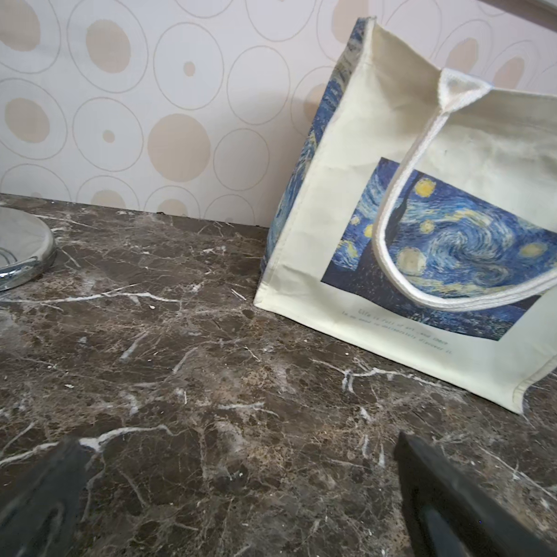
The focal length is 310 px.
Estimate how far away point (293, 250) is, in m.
0.35
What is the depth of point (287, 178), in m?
0.60
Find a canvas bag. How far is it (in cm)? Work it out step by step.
Pixel: (531, 221)
Opposite edges: (429, 374), (541, 94)
Size in the image = sqrt((541 - 429)^2 + (374 - 94)^2) = 302 px
True size ≈ 30.0 cm
Depth = focal length * true size / size in the image = 310 * 30.0 / 302 = 30.8 cm
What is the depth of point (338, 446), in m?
0.29
